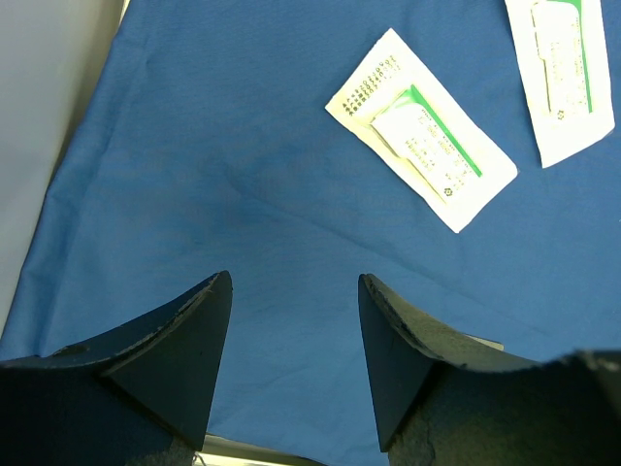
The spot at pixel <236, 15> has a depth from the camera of 21.5 cm.
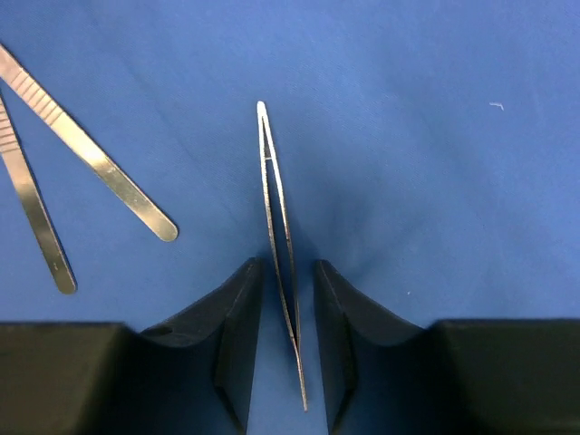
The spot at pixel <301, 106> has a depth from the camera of 13.6 cm.
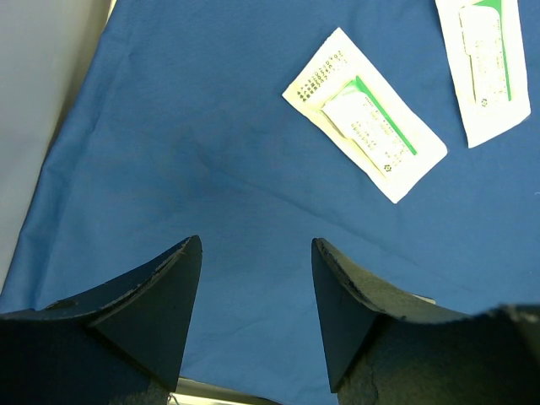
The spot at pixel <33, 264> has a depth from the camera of 22.0 cm.
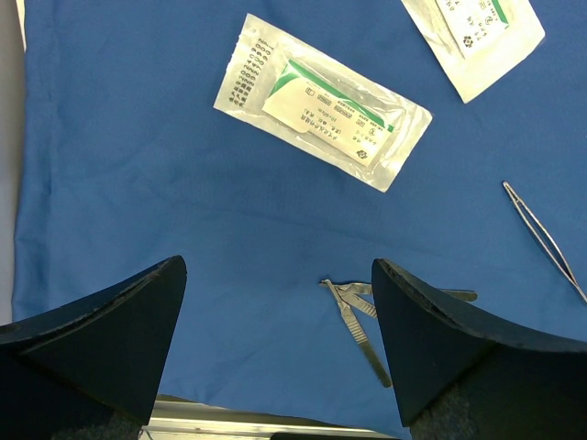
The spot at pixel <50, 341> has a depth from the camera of 6.7 cm.
